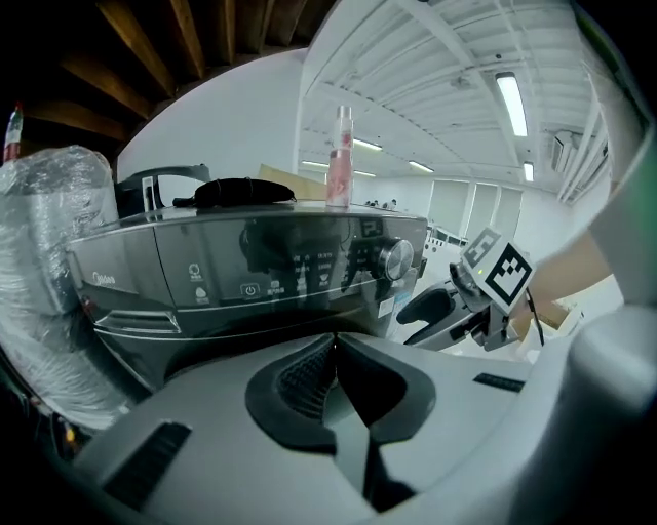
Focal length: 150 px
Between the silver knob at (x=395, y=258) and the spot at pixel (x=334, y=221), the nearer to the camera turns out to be the spot at pixel (x=334, y=221).
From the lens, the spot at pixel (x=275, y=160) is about 126 cm away.
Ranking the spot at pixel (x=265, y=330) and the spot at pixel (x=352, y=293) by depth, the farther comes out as the spot at pixel (x=352, y=293).
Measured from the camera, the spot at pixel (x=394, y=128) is 250 cm away.
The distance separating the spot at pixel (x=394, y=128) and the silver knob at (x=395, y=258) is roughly 377 cm.
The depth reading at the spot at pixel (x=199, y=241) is 12 cm.
